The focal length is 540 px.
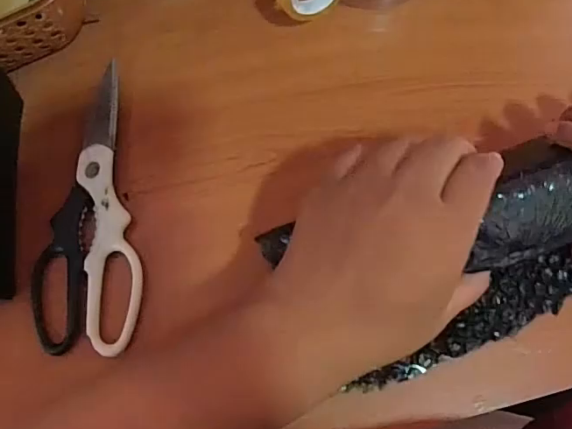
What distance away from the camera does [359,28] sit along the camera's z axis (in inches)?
15.03

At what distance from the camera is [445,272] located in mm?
239

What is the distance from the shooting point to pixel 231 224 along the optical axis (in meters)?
0.340

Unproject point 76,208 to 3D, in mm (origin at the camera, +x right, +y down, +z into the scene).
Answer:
(-139, -10, 340)

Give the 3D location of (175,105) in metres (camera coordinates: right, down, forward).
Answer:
(-0.077, -0.077, 0.364)

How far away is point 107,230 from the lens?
1.092 feet

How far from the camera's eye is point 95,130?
1.158ft

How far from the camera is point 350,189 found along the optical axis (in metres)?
0.250

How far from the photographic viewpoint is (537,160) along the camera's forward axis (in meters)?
0.282

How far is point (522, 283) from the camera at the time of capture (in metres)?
0.318

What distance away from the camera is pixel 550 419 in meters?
0.400
